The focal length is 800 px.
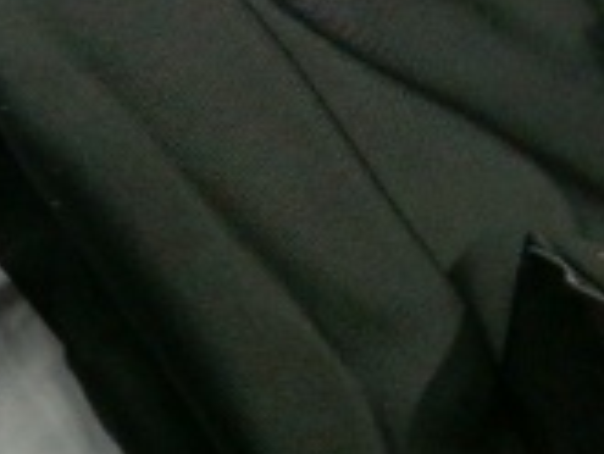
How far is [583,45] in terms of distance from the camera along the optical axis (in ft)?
0.613

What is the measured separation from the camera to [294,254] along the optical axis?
0.104m

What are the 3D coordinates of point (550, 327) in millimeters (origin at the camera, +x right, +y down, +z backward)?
(28, 12, -96)

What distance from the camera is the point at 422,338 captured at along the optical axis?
4.25 inches

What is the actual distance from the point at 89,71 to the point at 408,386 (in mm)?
56

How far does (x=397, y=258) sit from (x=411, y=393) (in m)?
0.021

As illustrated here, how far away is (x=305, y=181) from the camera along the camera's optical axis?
116 millimetres

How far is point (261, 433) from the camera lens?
0.088 metres

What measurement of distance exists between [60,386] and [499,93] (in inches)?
4.32

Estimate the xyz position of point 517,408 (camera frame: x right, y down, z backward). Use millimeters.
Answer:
(27, 23, -105)

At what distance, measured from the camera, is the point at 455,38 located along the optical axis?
6.74 inches

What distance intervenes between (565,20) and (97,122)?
128 mm

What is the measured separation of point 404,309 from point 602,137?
91 mm

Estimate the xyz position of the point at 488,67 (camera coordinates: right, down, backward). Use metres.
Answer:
(0.037, -0.033, -0.173)

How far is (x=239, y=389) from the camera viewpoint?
0.088 metres

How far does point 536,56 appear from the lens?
17.9 centimetres

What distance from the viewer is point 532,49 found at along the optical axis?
179 mm
